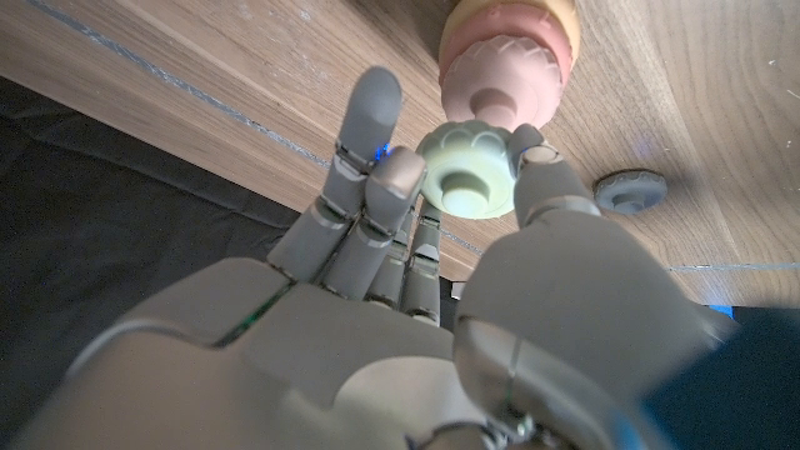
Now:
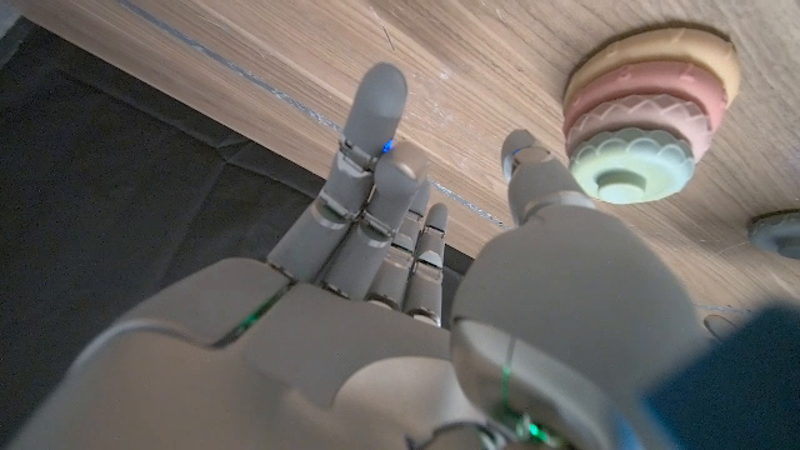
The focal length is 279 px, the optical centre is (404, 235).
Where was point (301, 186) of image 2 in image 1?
[157, 171]
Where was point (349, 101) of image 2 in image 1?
[195, 48]
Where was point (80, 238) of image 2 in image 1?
out of view
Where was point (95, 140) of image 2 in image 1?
out of view
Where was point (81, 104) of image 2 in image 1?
out of view
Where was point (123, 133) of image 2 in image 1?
out of view
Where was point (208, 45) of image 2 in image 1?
out of view
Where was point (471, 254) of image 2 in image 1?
hidden
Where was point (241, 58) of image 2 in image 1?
out of view
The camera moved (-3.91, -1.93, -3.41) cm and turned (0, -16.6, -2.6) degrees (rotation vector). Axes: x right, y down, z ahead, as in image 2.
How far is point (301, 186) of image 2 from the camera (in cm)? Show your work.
Match in image 1: (157, 171)
Lens distortion: small
Corrected for the turn = (157, 171) rotated by (0, 16.6, 2.6) degrees = (277, 175)
Shift in x = 277 - 301 = -24 px
Pixels from centre = 277 - 404 = -127 px
Depth = (focal length · move right - pixels from centre · move ahead) / shift = (279 · (-3.91) - (-127) · (-3.41)) / (-24) = (-1090.89 - 433.07) / (-24) = -1523.96 / (-24) = 63.5 cm
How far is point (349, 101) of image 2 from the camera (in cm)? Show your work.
Match in image 1: (195, 48)
Lens distortion: small, but non-square pixels can throw off triangulation
Depth by eye ≈ 34.2 cm
